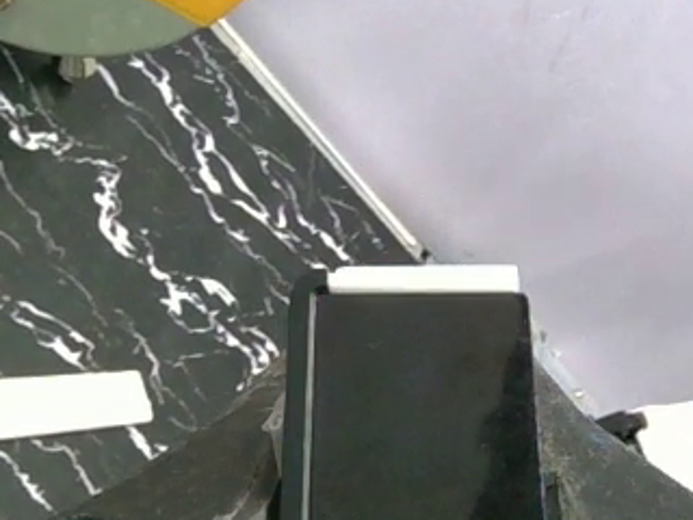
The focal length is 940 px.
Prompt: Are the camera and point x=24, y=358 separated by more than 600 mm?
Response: No

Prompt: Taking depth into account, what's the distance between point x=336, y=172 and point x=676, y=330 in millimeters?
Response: 353 mm

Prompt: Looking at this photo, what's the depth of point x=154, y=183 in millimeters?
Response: 603 mm

